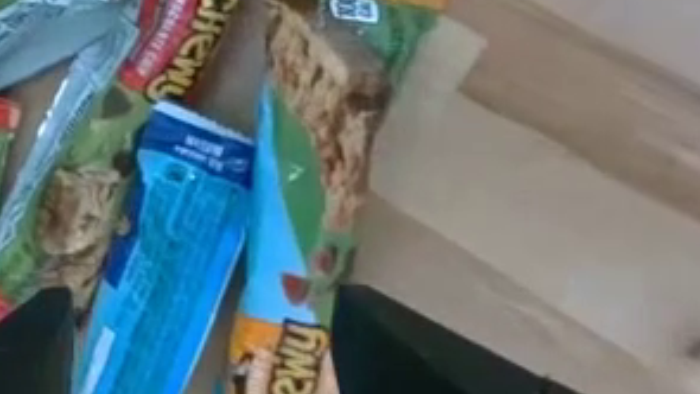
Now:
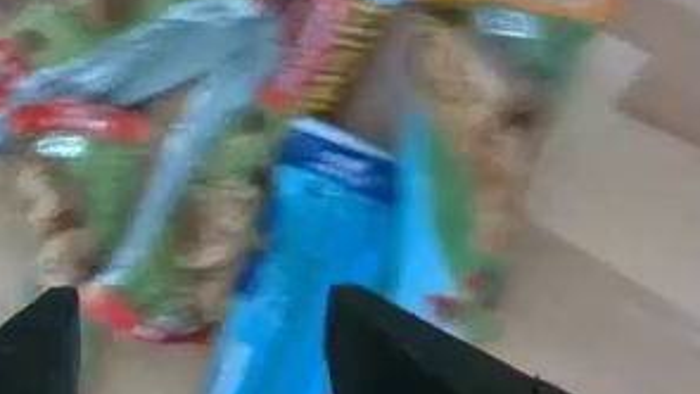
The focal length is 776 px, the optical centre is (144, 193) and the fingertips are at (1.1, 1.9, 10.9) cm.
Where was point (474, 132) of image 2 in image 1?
[327, 115]
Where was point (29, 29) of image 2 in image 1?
out of view
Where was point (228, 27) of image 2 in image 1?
[90, 10]
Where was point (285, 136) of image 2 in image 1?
[147, 120]
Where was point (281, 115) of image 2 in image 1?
[143, 99]
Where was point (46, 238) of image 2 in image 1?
out of view
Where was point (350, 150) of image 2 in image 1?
[211, 134]
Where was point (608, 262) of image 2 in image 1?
[449, 237]
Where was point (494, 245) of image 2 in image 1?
[343, 225]
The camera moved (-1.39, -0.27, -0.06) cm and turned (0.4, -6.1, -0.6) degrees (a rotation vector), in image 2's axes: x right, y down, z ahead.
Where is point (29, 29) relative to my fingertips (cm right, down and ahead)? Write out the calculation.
Match in image 1: out of view, so can't triangulate
Depth ≈ 22.3 cm
Right of the camera = (x - centre x) · depth / focal length = (29 - 144) · 22.3 / 776 = -3.3 cm
Down from the camera = (y - centre y) · depth / focal length = (29 - 193) · 22.3 / 776 = -4.7 cm
Offset = (right, down, depth) - fingertips = (-3.3, -4.7, 22.3) - (1.1, 1.9, 10.9) = (-4.4, -6.6, 11.4) cm
Is that point where the fingertips would close? no
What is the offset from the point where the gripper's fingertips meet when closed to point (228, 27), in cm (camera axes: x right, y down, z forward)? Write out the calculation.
Match in image 1: (90, 10)
Lens distortion: small
Corrected for the turn = (90, 10) rotated by (-0.4, 6.1, 0.6) degrees = (175, 16)
Disparity in x = 175 - 228 = -53 px
Pixels from centre = 175 - 144 = 31 px
Depth = (focal length · move right - pixels from centre · move ahead) / disparity = (776 · (-1.39) - 31 · (-0.06)) / (-53) = (-1078.64 - (-1.86)) / (-53) = -1076.78 / (-53) = 20.3 cm
Right of the camera = (x - centre x) · depth / focal length = (228 - 144) · 20.3 / 776 = 2.2 cm
Down from the camera = (y - centre y) · depth / focal length = (27 - 193) · 20.3 / 776 = -4.3 cm
Offset = (right, down, depth) - fingertips = (2.2, -4.3, 20.3) - (1.1, 1.9, 10.9) = (1.1, -6.2, 9.4) cm
Is that point where the fingertips would close? no
